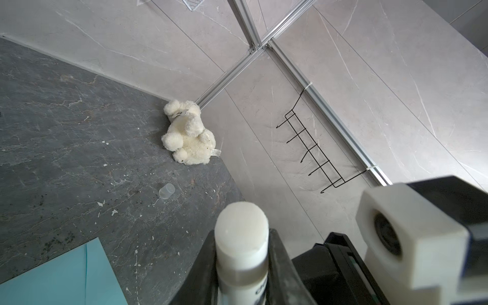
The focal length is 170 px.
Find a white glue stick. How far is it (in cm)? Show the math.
Location: (241, 226)
Endpoints: (216, 253), (267, 253)
Apparent span = 267 − 216 = 51 px
Actual span ≈ 2.0 cm
Depth = focal length × actual span ÷ apparent span = 170 × 2.0 ÷ 51 = 6.7 cm
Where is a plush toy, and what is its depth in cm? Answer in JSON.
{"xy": [187, 139], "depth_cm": 50.1}
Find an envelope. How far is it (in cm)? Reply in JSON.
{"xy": [75, 280], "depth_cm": 21.1}
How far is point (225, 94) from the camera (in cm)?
85.5
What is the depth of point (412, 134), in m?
0.598
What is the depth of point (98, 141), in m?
0.343
